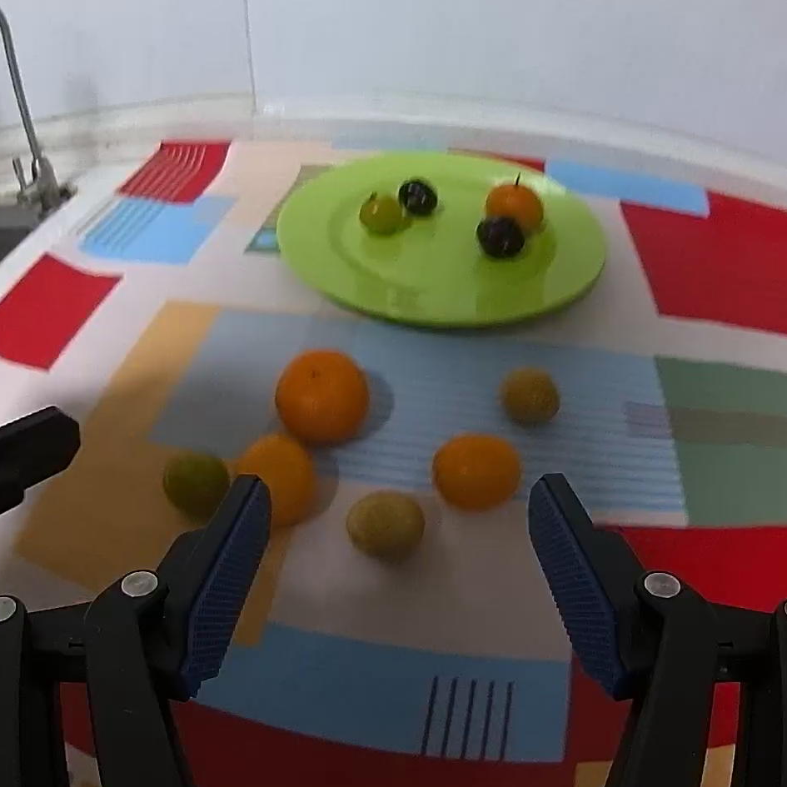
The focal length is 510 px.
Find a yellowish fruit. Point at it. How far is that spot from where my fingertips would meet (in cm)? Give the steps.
Where the fingertips would meet: at (404, 485), depth: about 12.9 cm
Yellowish fruit: at (386, 524), depth: about 17.5 cm
Ahead = object depth - fingertip depth = 17.5 - 12.9 = 4.6 cm
Right of the fingertips: about -0.6 cm
Down from the fingertips: about 2.7 cm
Distance = sqrt(ahead^2 + right^2 + down^2) = sqrt(4.6^2 + (-0.6)^2 + 2.7^2) = 5.4 cm
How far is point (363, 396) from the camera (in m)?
0.21
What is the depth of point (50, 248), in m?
0.33
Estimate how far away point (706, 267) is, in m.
0.34
